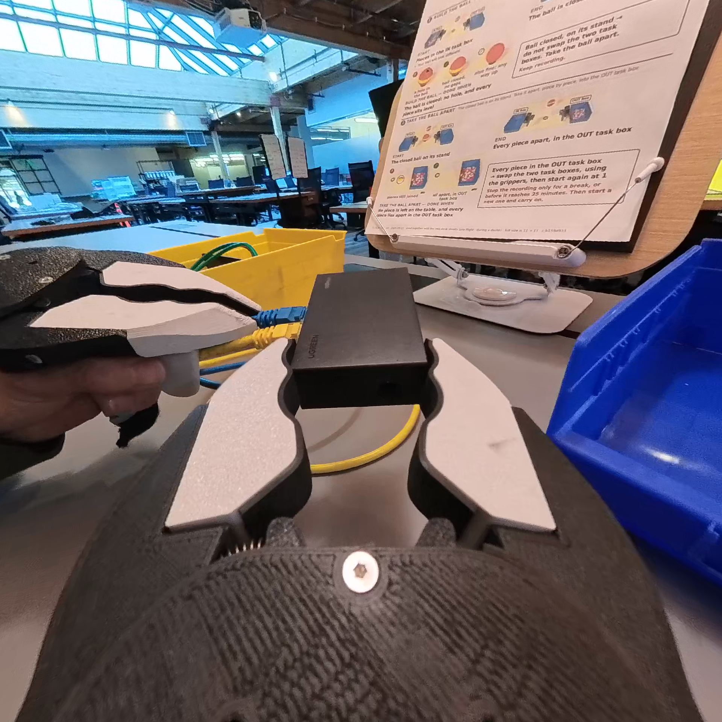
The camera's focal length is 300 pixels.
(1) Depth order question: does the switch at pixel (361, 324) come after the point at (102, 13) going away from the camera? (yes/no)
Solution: no
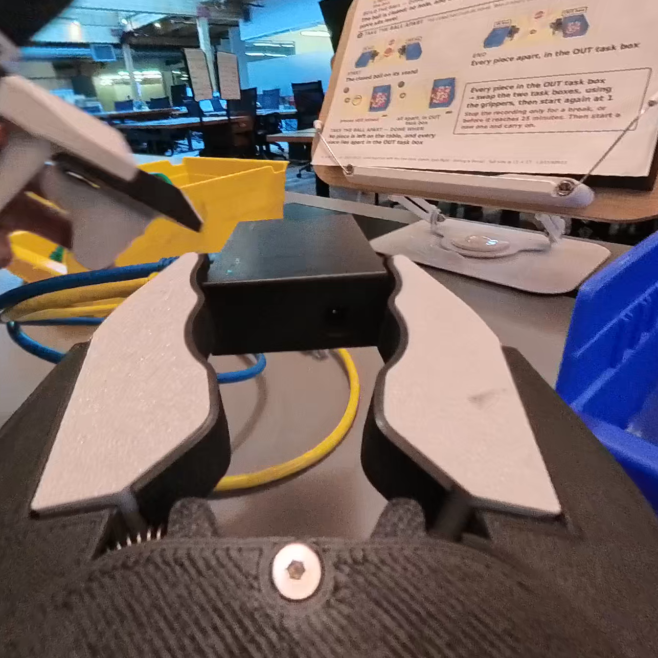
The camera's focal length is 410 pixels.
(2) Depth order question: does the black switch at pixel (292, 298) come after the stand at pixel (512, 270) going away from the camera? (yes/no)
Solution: no
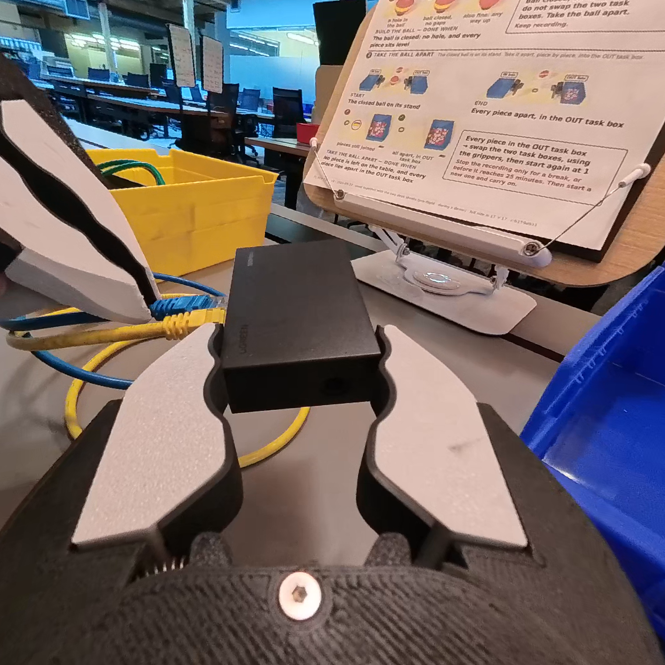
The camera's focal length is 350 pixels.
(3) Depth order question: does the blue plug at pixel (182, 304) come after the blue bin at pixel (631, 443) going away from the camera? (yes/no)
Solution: no
